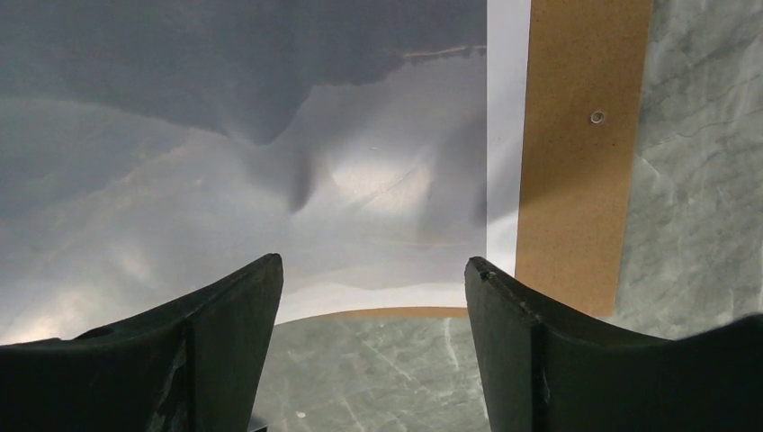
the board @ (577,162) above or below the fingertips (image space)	Above
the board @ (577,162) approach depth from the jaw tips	2.2 cm
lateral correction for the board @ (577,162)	Right
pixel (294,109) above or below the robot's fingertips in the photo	Above
